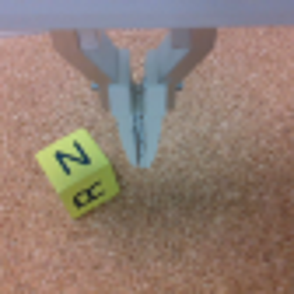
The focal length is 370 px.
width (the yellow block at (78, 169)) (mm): 31
